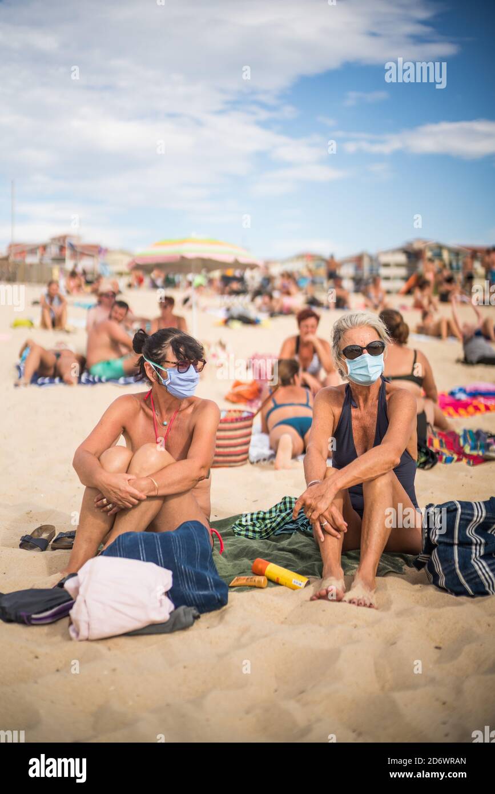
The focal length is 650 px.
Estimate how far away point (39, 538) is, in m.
3.64
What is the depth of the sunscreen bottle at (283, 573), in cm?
314.5
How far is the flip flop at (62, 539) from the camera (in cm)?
362.1
